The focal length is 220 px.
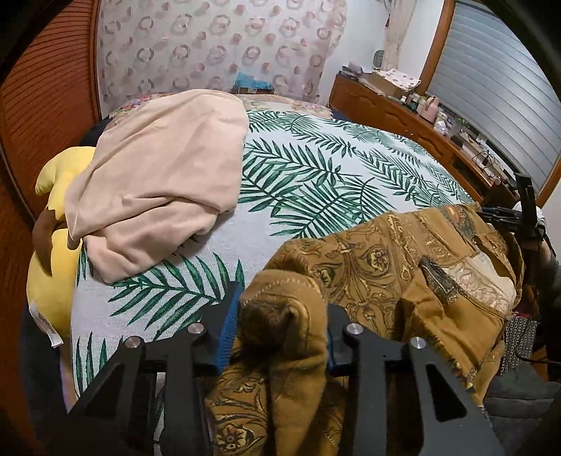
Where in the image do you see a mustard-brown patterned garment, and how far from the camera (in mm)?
[403,274], 142 mm

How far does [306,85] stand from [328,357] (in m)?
2.321

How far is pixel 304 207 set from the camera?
0.190 metres

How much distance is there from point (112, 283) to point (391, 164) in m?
0.378

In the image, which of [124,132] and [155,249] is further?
[124,132]

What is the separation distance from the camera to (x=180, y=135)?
0.616ft

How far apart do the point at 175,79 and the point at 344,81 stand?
1.608 m

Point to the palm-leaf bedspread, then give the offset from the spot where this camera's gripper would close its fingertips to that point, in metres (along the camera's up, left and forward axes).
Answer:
[333, 175], offset (0.103, -0.067, 0.103)

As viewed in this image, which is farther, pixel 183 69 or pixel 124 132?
pixel 183 69

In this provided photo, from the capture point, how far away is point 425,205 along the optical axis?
9.61 inches

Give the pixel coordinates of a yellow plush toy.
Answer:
(53, 267)

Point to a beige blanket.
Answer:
(158, 175)

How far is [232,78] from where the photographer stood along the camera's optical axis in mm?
1533

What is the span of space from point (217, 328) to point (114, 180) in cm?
15.7

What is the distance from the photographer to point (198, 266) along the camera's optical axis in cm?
13.5

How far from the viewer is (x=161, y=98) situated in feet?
0.773

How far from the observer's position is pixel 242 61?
4.695 feet

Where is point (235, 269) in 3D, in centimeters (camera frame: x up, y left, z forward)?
(-2.3, 2.6, 14.0)

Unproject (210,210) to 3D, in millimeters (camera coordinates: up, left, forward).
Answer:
(18, 45, 145)

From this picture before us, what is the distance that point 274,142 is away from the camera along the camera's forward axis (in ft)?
0.835

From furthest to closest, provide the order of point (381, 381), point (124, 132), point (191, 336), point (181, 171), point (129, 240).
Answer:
point (124, 132)
point (181, 171)
point (129, 240)
point (191, 336)
point (381, 381)
